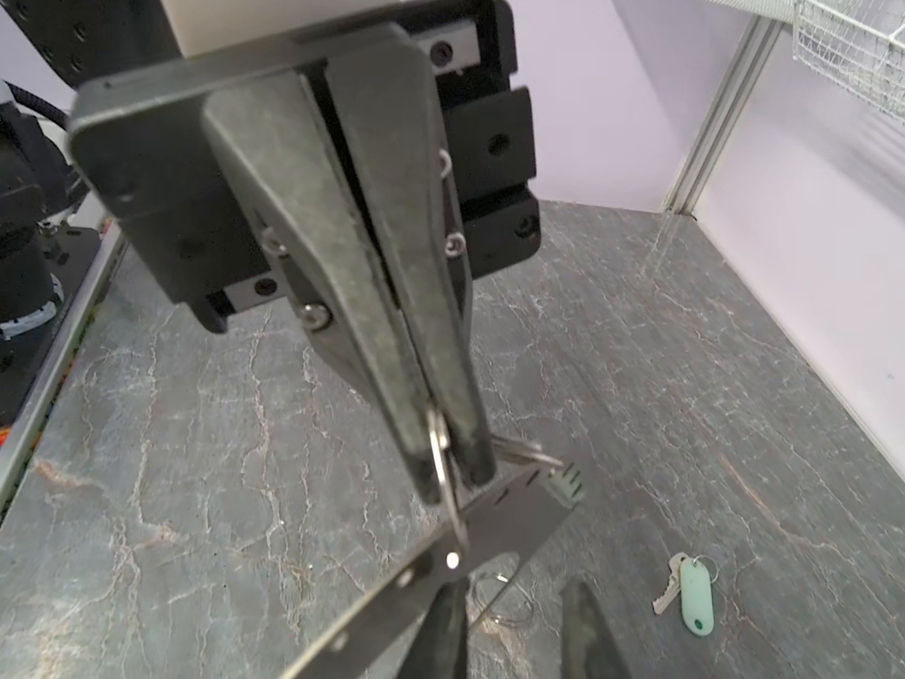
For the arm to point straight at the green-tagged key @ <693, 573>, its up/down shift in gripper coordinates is 24.4 centimetres down.
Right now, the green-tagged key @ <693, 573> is 34.7 centimetres from the gripper tips.
